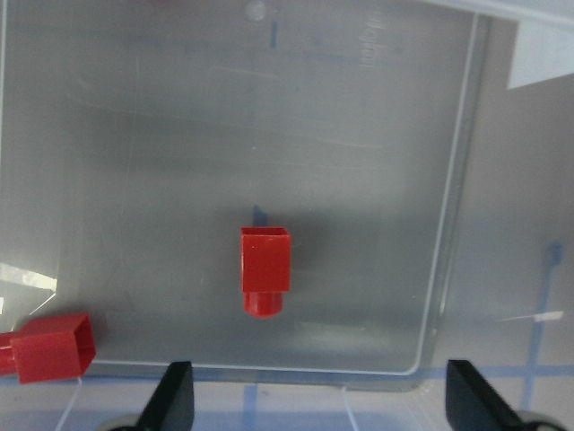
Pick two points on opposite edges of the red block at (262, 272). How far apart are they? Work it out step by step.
Actual size ≈ 3.2 cm
Endpoints: (240, 272), (291, 272)
Apparent size = 291 - 240 = 51 px
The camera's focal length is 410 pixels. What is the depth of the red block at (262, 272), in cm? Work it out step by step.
Distance = focal length * actual size / apparent size = 410 * 3.2 / 51 = 25.7 cm
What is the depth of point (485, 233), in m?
0.321
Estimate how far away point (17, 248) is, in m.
0.272
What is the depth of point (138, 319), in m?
0.290
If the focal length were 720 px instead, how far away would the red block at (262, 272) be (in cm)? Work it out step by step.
Distance = focal length * actual size / apparent size = 720 * 3.2 / 51 = 45.2 cm
